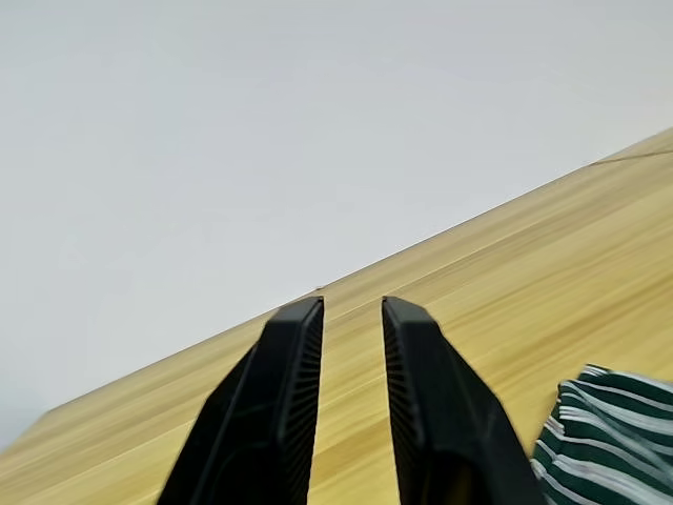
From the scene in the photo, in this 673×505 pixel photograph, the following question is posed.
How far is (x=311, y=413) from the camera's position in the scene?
0.07m

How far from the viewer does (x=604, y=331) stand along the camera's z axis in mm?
333

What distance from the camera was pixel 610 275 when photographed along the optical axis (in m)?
0.42

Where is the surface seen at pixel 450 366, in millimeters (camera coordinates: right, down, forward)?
(21, 19, 63)

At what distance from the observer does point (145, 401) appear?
618 mm

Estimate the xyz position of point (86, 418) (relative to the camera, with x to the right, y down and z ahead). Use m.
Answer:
(-0.523, 0.300, 0.652)

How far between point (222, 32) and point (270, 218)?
38.7 centimetres

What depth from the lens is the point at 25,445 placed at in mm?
638

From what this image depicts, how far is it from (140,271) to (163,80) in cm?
40.9

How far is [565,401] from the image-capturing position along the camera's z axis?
274 millimetres

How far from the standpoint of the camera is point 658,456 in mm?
206

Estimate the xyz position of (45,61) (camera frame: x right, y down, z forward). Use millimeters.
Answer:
(-563, -401, 591)

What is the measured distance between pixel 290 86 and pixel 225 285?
48.4cm

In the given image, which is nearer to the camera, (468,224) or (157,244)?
(157,244)

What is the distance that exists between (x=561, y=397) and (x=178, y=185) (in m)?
0.76

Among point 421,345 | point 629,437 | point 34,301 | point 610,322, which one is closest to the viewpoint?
point 421,345

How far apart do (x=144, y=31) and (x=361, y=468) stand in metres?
0.83

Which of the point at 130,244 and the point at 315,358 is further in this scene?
the point at 130,244

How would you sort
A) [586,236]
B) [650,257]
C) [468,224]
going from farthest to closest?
[468,224], [586,236], [650,257]

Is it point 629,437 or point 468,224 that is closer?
point 629,437

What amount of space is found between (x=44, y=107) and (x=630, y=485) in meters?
0.98

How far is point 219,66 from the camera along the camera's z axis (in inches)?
26.28

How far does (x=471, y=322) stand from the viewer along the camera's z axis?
1.467 feet
